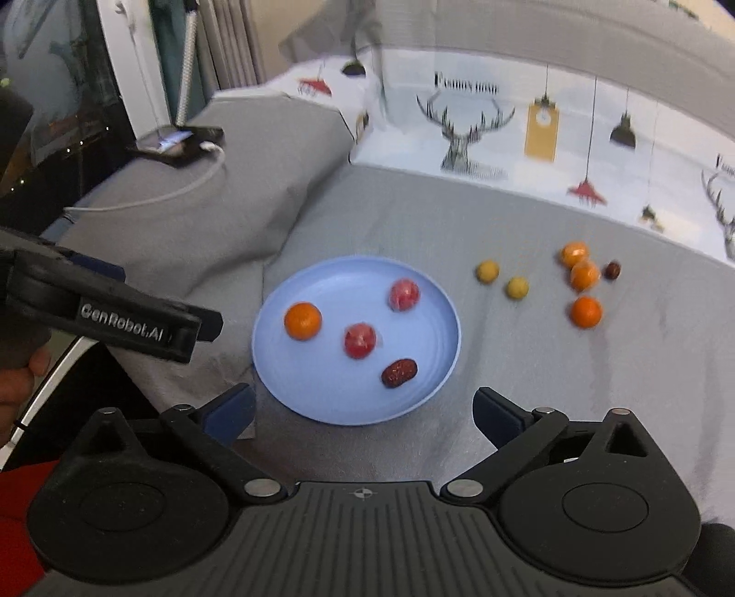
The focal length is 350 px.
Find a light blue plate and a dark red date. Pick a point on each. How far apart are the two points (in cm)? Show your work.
Light blue plate: at (427, 377), depth ≈ 29.8 cm
Dark red date: at (398, 372), depth ≈ 29.4 cm
Difference across the image ≈ 2.7 cm
Depth difference = 29.8 − 29.4 = 0.4 cm
Straight-line distance = √(difference across the image² + depth difference²) = √(2.7² + 0.4²) = 2.7 cm
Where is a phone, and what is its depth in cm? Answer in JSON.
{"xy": [179, 145], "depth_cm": 33.2}
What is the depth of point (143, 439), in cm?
7.4
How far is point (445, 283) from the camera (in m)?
0.39
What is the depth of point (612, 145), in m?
0.46
